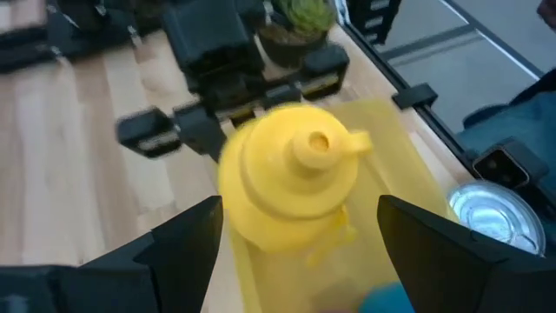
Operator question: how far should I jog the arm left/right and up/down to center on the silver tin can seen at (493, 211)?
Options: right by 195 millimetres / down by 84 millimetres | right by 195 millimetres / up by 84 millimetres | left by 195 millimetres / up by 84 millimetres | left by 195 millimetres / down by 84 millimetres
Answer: right by 195 millimetres / down by 84 millimetres
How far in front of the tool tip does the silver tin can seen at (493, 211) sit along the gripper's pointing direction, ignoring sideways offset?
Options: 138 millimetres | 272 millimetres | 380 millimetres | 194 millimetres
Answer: 138 millimetres
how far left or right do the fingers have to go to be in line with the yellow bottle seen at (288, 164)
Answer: left by 7 millimetres
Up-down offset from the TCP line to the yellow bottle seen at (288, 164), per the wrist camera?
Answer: up by 19 millimetres
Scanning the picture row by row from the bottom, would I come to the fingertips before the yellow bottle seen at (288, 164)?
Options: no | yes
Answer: yes
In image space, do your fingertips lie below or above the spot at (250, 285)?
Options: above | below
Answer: above
